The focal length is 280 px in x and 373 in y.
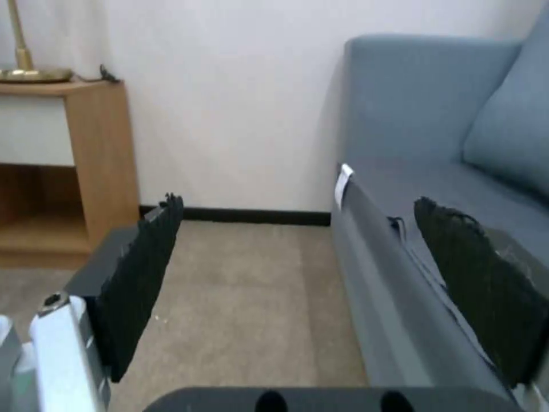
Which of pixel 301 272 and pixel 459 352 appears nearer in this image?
pixel 459 352

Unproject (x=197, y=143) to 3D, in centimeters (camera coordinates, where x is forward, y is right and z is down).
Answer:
(112.2, -31.3, -19.1)

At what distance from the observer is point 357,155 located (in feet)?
3.154

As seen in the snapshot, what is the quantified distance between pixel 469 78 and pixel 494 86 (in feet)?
0.256

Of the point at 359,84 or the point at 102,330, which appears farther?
the point at 359,84

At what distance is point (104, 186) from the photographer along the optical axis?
36.94 inches

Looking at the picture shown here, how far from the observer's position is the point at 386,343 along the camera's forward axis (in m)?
0.491

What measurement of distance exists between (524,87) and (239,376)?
912 millimetres

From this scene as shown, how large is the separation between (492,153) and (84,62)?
1.375 metres

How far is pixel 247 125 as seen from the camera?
110.1cm

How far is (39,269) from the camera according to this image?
91.0 centimetres

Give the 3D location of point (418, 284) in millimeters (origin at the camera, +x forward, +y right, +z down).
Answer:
(405, 210, 84)

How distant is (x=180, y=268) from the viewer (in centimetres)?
94.6

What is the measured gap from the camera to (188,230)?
3.766 feet

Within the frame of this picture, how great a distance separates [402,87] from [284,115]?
422 mm

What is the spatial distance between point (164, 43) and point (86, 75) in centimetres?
32.0

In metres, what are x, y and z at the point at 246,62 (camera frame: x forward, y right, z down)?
(1.032, -0.103, -0.403)

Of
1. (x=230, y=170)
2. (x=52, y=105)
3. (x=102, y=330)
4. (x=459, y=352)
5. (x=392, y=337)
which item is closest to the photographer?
(x=102, y=330)

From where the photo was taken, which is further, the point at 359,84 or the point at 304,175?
the point at 304,175

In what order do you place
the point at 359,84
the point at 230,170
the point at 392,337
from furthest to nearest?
the point at 230,170 → the point at 359,84 → the point at 392,337

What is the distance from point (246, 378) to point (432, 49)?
90.3cm

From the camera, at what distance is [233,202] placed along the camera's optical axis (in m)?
1.196

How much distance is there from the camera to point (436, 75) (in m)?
0.883
